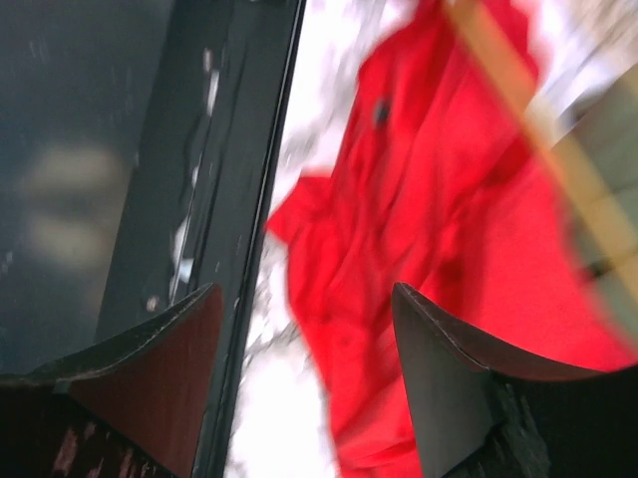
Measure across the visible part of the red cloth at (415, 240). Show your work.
True size: about 21.3 cm
Endpoints: (289, 300), (548, 177)
Apparent size = sqrt((548 - 289)^2 + (300 - 177)^2) = 287 px
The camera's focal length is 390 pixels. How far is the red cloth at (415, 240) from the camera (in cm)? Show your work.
Distance = focal length * true size / apparent size = 390 * 21.3 / 287 = 28.9 cm
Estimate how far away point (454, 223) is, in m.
0.282
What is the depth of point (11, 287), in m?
0.353
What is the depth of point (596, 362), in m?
0.221
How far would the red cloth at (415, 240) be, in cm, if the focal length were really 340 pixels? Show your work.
Distance = focal length * true size / apparent size = 340 * 21.3 / 287 = 25.2 cm
